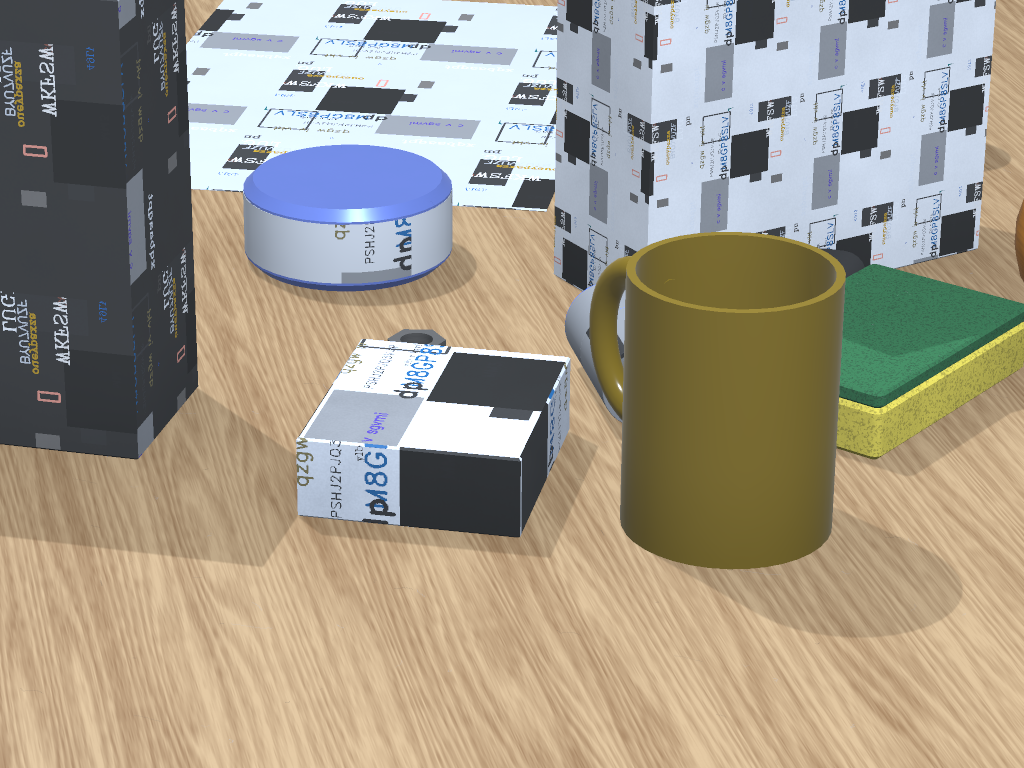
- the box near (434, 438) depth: 105 cm.
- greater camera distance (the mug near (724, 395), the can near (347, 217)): The can.
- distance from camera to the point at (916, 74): 124 cm.
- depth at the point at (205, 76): 149 cm.
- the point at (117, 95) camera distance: 104 cm.
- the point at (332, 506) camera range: 105 cm.
